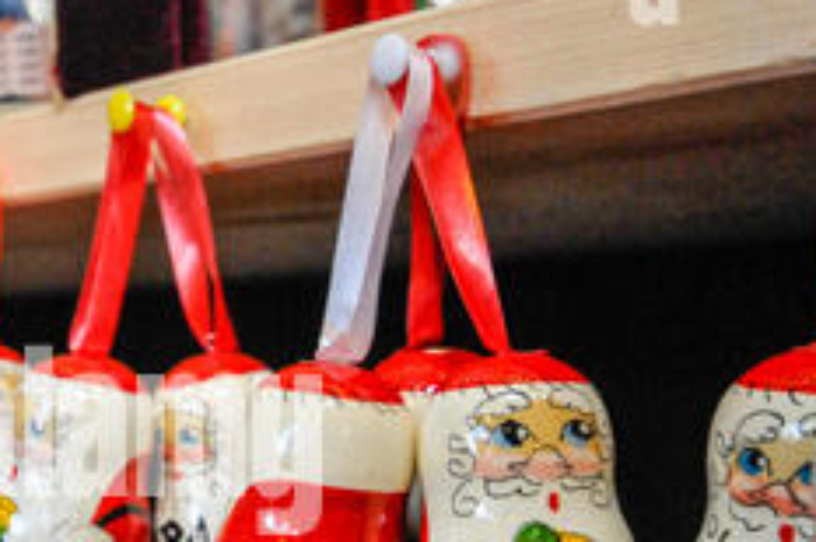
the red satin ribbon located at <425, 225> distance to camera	0.357 metres
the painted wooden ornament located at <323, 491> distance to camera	0.338 metres
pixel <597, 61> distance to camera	0.315 metres
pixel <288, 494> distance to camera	0.341 metres
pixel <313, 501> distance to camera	0.339 metres
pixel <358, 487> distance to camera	0.340 metres
